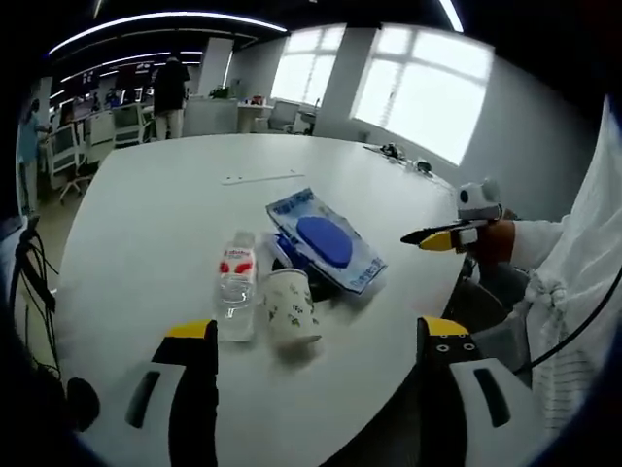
Of the white worktop located at 146,215 and the surface at 206,269, which lies nearer to the camera? -> The surface at 206,269
Find the distance between the red label located at 236,263 and the camera. A rough figure will do. Say it as you would aloud. -> Twenty-four centimetres
How far off is the blue-and-white flat packet located at 324,238 from whoever took this picture? A rough figure will do. Say it as you would aloud. -> Thirty-four centimetres
What's the distance to the surface at 293,267 from the camera position? A rough figure will do. Say it as you would aloud. -> Thirty centimetres
Range to the patterned paper cup located at 291,309? A rough figure will do. Say it as you would aloud. -> Twenty-one centimetres
Give me the difference in range between the surface at 397,115 and the surface at 362,207, the first being farther. A rough figure will do. Say it as you would aloud. -> One hundred sixty-six centimetres
The white worktop located at 146,215 to the patterned paper cup located at 291,309, how far? A rough figure will do. Say it as you would aloud. -> Thirty-eight centimetres
